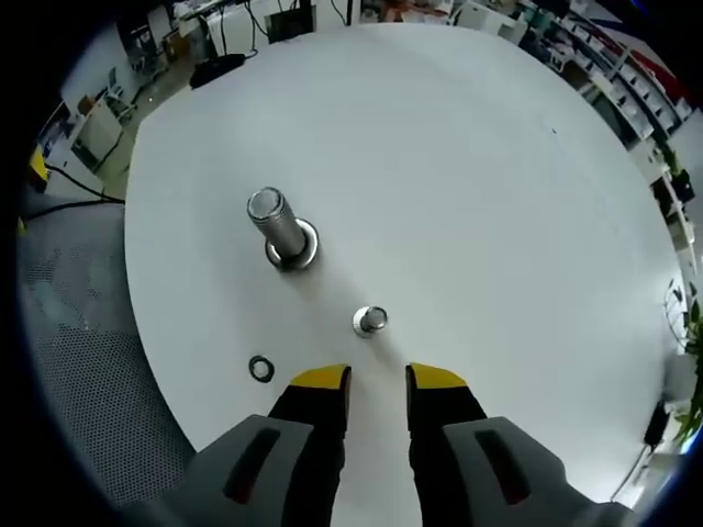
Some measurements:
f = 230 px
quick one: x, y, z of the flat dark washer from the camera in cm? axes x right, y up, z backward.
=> (-7.3, -7.0, -13.2)
